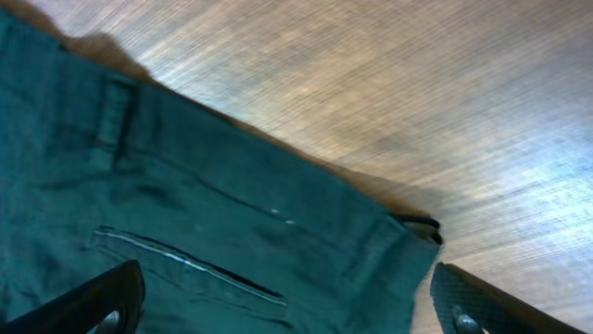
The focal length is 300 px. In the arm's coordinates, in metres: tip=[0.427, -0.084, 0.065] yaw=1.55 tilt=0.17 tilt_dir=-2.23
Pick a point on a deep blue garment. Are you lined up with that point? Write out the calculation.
Deep blue garment: pixel (272, 253)
Where the gripper would land: (312, 186)
Error right in the image ≈ -0.023 m
Error up in the image ≈ -0.044 m
Image right, in the arm's axes = (cos(yaw), sin(yaw)) = (cos(1.55), sin(1.55)) = (0.021, 1.000)
Image up, in the arm's axes = (-sin(yaw), cos(yaw)) = (-1.000, 0.021)
Move = error right × image right + error up × image up = -0.023 × (0.021, 1.000) + (-0.044) × (-1.000, 0.021) = (0.044, -0.024) m
Target = tip + move = (0.427, -0.084) + (0.044, -0.024) = (0.471, -0.108) m
Distance to move = √(0.044² + (-0.024)²) = 0.050 m
Lined up (within 0.02 m)? 0.050 ≥ 0.02, so no
